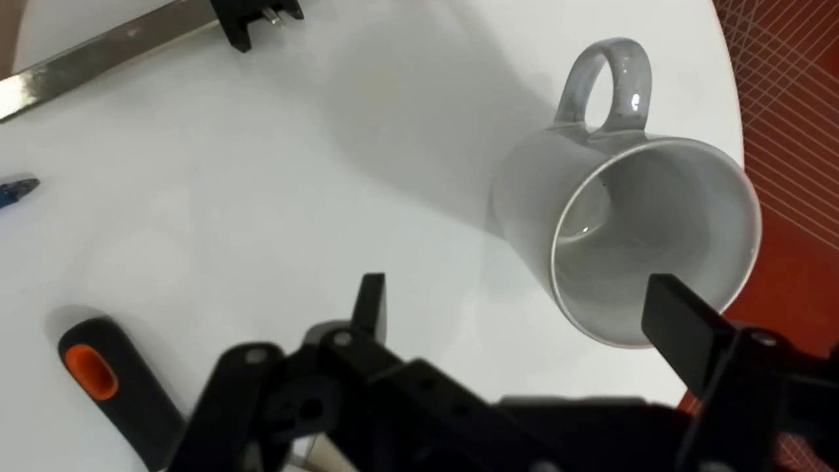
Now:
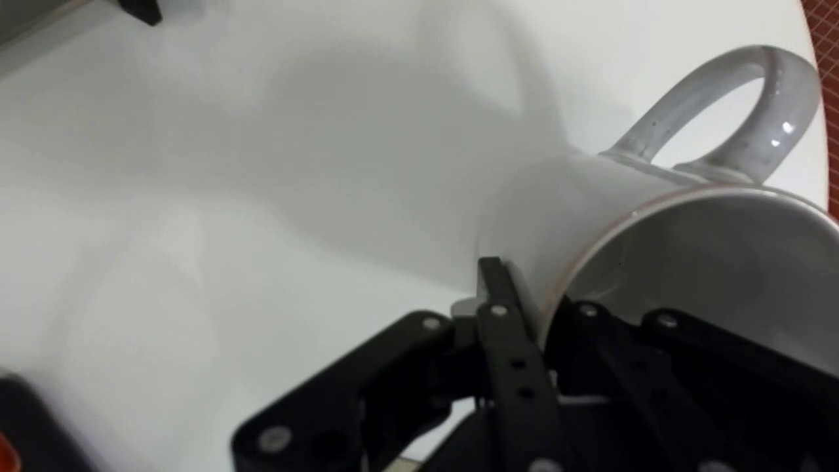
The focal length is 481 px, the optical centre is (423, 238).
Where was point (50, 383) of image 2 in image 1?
[134, 323]
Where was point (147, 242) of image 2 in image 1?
[220, 218]
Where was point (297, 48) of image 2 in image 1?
[350, 77]
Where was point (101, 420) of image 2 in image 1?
[171, 355]
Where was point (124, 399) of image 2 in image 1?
[191, 339]
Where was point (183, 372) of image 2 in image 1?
[240, 320]
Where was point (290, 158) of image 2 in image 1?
[337, 160]
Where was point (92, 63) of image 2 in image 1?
[191, 78]
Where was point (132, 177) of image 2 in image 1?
[214, 168]
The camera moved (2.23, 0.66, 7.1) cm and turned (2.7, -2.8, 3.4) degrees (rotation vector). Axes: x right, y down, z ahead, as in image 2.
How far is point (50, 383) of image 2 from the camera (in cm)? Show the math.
Same point in image 1: (134, 323)
Lens distortion: small
With the camera's turn undone = (134, 323) rotated by (-2.7, 2.8, -3.4) degrees = (168, 360)
Parallax in x = 168 - 50 = 118 px
Pixels from centre = 168 - 423 = -255 px
Depth = (focal length * move right - pixels from centre * move ahead) / parallax = (481 * 2.23 - (-255) * 7.1) / 118 = (1072.63 - (-1810.5)) / 118 = 2883.13 / 118 = 24.4 cm
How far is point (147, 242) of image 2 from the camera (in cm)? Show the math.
Same point in image 1: (220, 218)
Lens distortion: small
With the camera's turn undone = (220, 218) rotated by (-2.7, 2.8, -3.4) degrees = (247, 252)
Parallax in x = 247 - 147 = 100 px
Pixels from centre = 247 - 423 = -176 px
Depth = (focal length * move right - pixels from centre * move ahead) / parallax = (481 * 2.23 - (-176) * 7.1) / 100 = (1072.63 - (-1249.6)) / 100 = 2322.23 / 100 = 23.2 cm
